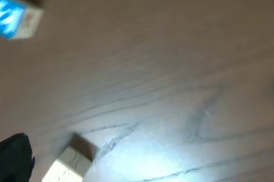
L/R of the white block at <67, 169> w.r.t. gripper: Left.
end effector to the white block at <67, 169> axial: 9.6 cm.
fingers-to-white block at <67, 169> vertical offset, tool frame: 11.7 cm down.
